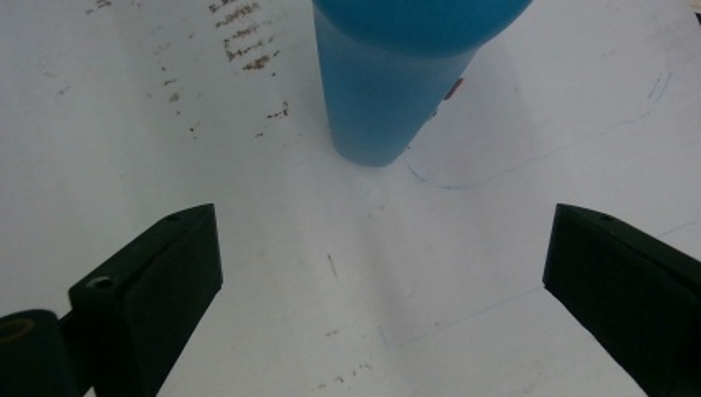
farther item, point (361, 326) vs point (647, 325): point (361, 326)
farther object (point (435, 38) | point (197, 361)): point (197, 361)
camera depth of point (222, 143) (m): 0.218
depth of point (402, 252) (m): 0.216
